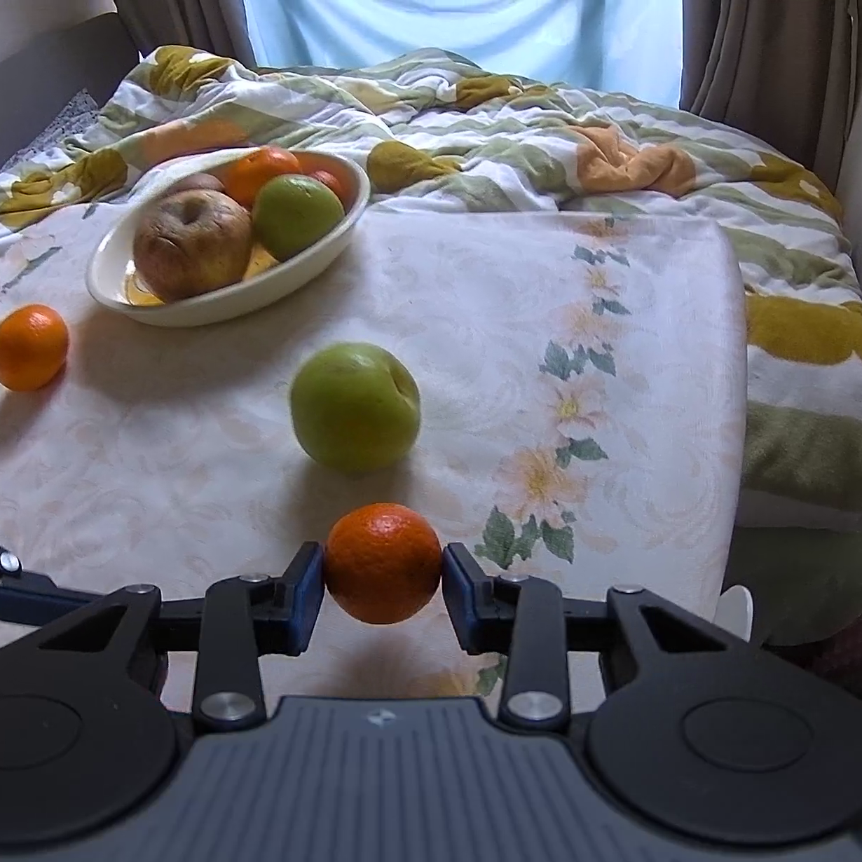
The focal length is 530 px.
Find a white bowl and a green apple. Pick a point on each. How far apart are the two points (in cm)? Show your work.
White bowl: at (109, 267), depth ~ 31.7 cm
Green apple: at (354, 400), depth ~ 18.7 cm
Offset in the image plane ~ 20.6 cm
Depth offset = 31.7 - 18.7 = 13.0 cm
Distance = sqrt(offset in the image plane**2 + depth offset**2) = sqrt(20.6**2 + 13.0**2) = 24.4 cm
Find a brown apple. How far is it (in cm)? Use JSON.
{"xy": [195, 235], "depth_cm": 24.9}
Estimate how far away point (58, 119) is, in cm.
112.1
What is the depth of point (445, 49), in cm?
108.7
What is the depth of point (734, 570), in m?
0.366
